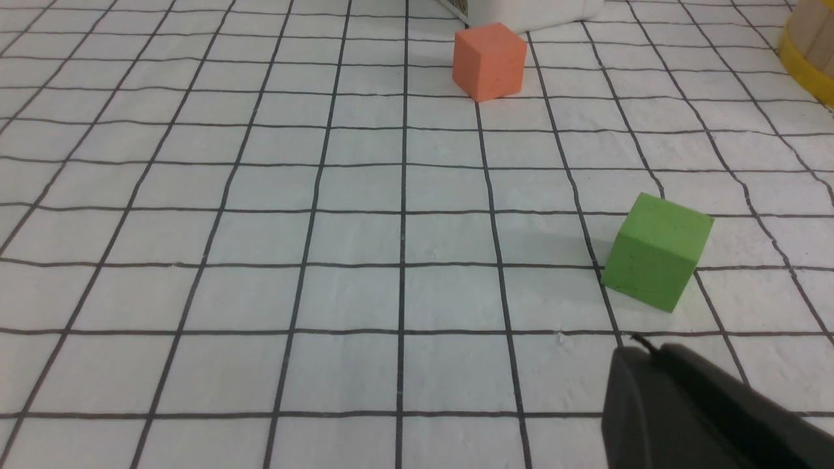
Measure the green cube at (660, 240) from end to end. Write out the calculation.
Real size ≈ 4.8 cm
Edges: (636, 298), (676, 204)
Size in pixels = √((676 − 636)² + (298 − 204)²) = 102 px
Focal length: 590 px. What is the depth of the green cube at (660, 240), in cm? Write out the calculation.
Depth = focal length × real size / size in pixels = 590 × 4.8 / 102 = 27.8 cm
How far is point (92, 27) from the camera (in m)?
0.471
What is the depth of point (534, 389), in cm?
24.9
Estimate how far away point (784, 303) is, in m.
0.288
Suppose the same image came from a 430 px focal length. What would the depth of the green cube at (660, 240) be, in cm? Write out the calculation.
Depth = focal length × real size / size in pixels = 430 × 4.8 / 102 = 20.2 cm
